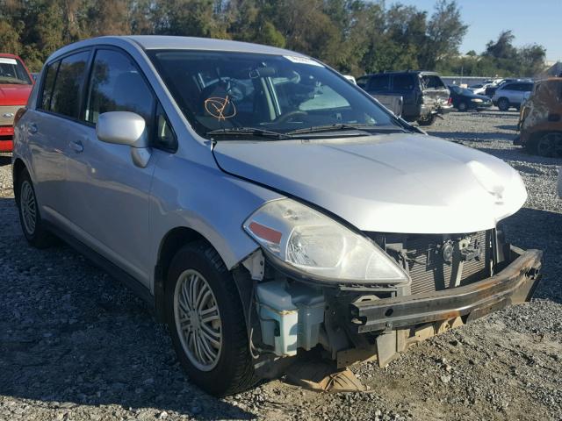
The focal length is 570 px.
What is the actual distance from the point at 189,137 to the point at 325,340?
4.37 ft

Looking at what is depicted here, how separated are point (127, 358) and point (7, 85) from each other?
8720 mm

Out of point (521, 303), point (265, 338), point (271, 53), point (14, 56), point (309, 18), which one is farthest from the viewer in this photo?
point (309, 18)

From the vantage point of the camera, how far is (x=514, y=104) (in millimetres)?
31812

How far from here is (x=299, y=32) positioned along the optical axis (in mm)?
62188

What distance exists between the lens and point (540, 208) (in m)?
7.83

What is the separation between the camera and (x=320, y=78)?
13.8 ft

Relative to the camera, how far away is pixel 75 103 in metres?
4.42

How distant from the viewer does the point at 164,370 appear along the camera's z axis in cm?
334

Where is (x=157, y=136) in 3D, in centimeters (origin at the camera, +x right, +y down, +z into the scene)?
(-72, -43, 335)

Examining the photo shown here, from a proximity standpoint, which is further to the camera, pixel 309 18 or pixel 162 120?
pixel 309 18

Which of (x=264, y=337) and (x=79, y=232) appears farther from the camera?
(x=79, y=232)

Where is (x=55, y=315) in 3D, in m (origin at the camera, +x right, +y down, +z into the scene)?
(-1.60, 0.75, 4.07)

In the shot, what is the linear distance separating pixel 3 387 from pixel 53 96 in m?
2.71

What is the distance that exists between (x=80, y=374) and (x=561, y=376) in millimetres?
2852

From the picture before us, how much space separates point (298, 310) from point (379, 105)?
7.71ft

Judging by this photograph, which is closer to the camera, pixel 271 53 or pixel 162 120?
pixel 162 120

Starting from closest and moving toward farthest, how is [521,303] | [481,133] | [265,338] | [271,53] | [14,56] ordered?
[265,338] → [521,303] → [271,53] → [14,56] → [481,133]

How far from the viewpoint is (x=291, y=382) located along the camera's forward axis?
2719 mm

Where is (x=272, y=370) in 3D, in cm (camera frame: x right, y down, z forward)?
(-4, 75, 269)

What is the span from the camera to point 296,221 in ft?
8.16

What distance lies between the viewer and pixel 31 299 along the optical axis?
14.2ft

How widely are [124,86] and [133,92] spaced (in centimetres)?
18
